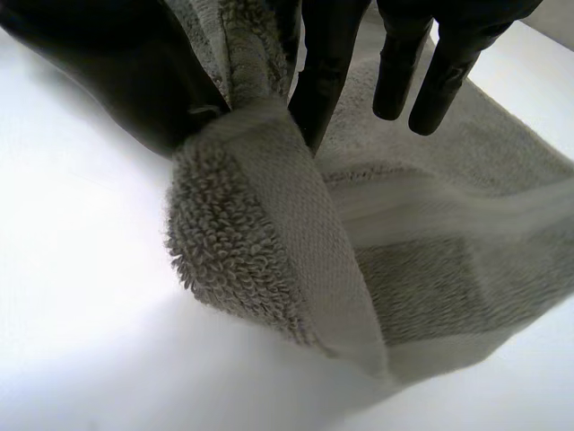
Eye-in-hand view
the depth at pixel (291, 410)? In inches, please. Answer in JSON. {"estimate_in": 7.5}
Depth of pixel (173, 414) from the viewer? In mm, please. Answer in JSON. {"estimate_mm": 180}
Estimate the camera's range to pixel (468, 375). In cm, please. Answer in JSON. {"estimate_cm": 20.6}
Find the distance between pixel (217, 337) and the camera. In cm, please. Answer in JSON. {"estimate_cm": 20.1}
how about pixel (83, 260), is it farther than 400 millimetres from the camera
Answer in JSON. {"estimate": false}
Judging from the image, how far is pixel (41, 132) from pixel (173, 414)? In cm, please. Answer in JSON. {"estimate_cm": 20.7}
